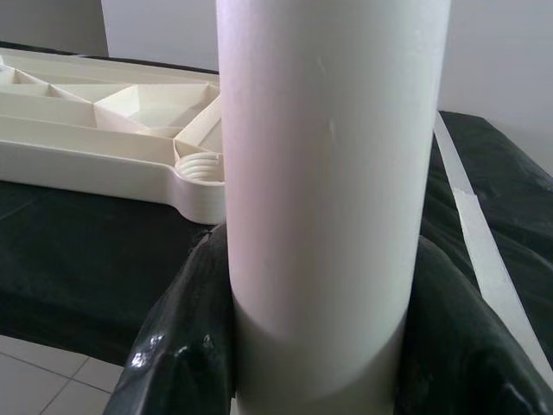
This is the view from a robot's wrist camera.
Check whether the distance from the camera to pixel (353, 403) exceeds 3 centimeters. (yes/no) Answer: Yes
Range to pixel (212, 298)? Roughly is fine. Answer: 6 centimeters
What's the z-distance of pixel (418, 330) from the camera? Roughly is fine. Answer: 6 centimeters
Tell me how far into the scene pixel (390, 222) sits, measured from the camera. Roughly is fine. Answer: 6 centimeters
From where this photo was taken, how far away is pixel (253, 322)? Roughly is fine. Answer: 6 centimeters
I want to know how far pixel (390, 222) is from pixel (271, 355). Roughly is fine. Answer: 3 centimeters
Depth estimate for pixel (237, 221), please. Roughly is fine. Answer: 6 centimeters
